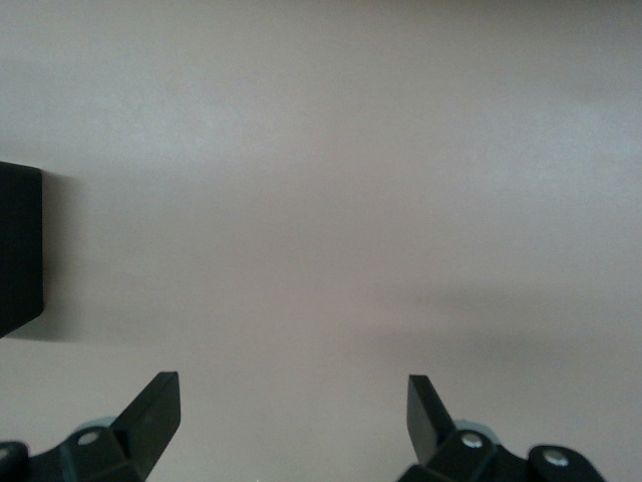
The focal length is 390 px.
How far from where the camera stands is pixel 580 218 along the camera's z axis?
55.8 centimetres

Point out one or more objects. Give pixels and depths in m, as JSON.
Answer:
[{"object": "box", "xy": [18, 251], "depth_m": 0.511}]

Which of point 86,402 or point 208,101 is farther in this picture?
point 86,402

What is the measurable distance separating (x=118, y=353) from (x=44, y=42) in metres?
0.457

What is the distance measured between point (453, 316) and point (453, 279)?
5.6cm

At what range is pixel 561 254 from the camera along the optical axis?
22.24 inches

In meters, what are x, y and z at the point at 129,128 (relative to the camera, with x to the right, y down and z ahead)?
(-0.275, -0.163, 0.548)

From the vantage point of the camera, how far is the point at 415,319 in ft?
1.897

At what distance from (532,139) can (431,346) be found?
1.093 ft

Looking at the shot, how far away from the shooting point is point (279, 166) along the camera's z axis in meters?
0.553

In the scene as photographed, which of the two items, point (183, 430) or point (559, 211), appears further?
point (183, 430)

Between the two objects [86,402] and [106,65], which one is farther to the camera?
[86,402]

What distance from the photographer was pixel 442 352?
22.99 inches

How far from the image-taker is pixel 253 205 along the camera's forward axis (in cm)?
56.0

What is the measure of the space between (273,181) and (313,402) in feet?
1.115

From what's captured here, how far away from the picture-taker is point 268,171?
21.80 inches

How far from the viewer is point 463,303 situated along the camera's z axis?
575 millimetres

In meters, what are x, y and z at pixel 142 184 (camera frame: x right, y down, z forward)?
(-0.261, -0.084, 0.557)
